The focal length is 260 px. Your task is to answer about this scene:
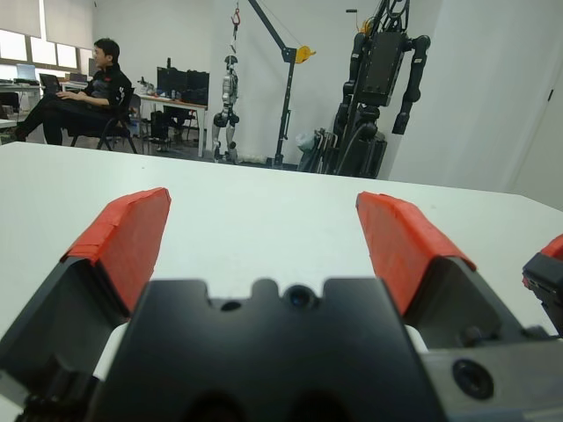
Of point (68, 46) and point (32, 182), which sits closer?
point (32, 182)

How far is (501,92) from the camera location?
2.716m

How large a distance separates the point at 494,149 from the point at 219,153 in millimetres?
3165

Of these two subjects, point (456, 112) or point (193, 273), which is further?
point (456, 112)

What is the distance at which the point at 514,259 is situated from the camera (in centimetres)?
39.4

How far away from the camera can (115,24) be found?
3431mm

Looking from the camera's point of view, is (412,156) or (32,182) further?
(412,156)

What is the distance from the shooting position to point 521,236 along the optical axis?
0.512 m

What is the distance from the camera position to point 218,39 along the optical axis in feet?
10.101

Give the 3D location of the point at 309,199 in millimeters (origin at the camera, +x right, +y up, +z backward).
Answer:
(85, 42, -508)

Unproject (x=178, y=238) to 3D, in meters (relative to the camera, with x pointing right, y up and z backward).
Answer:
(-0.097, -0.020, -0.297)

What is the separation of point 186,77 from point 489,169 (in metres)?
3.832

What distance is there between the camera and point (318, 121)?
3.584 metres

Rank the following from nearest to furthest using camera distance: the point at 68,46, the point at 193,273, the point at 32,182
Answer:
1. the point at 193,273
2. the point at 32,182
3. the point at 68,46

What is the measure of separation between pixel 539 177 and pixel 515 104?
843mm

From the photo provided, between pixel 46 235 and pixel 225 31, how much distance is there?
11.700 ft

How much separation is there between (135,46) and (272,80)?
1.937 m

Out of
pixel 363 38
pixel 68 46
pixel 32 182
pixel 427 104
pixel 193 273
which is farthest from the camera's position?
pixel 68 46

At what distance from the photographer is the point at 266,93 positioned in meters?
3.422

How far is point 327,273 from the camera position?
0.281 metres

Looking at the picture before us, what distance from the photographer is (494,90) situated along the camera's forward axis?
106.57 inches

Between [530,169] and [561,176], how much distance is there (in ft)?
1.205

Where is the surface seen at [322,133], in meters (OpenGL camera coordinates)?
(0.800, 1.221, -3.673)
